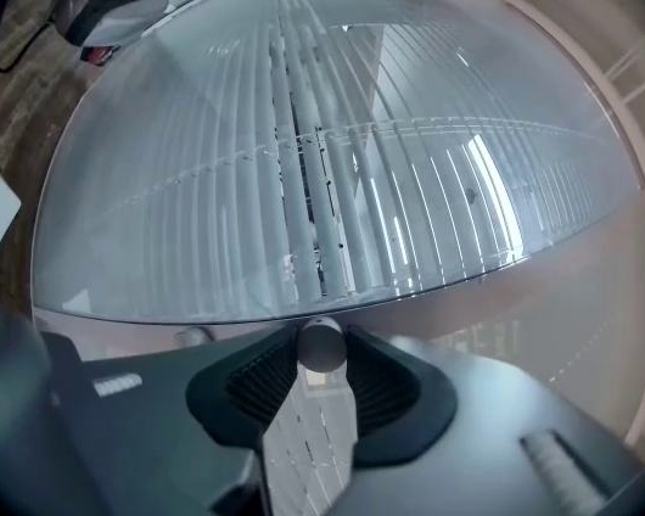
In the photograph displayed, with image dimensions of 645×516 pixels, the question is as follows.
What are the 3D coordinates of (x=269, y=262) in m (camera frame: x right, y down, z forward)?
(-0.042, 0.004, 0.144)

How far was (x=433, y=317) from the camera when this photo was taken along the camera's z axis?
0.330 feet

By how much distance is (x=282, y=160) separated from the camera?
15.1 cm

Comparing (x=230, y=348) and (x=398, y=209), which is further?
(x=398, y=209)

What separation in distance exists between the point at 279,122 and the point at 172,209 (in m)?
0.145

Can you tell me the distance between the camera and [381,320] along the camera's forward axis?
4.11 inches

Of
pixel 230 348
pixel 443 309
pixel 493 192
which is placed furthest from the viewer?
pixel 493 192

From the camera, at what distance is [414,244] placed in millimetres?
135

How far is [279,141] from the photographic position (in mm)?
154

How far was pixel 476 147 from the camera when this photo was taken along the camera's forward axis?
13.7cm

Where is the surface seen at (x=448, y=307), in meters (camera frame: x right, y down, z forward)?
(0.077, 0.032, 0.100)

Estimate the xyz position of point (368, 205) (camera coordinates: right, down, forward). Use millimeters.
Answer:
(37, -42, 141)

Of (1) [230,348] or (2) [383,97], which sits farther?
(2) [383,97]

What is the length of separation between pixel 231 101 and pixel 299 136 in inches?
4.75

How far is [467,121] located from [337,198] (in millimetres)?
182

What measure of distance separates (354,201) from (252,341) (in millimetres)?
119

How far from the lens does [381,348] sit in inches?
2.93

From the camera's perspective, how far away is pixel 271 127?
15.7cm

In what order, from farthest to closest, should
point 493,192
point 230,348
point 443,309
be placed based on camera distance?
point 493,192 > point 443,309 > point 230,348

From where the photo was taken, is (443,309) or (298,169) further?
(298,169)

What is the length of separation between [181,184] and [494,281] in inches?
11.38

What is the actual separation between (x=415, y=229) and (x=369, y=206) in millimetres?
42

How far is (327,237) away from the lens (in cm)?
14.1
